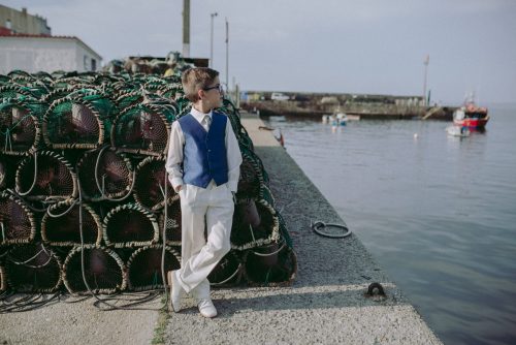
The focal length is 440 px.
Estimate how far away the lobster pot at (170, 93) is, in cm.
539.8
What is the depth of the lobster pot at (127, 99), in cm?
452.0
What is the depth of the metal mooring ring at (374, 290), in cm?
396.7
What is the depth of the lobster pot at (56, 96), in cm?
442.8
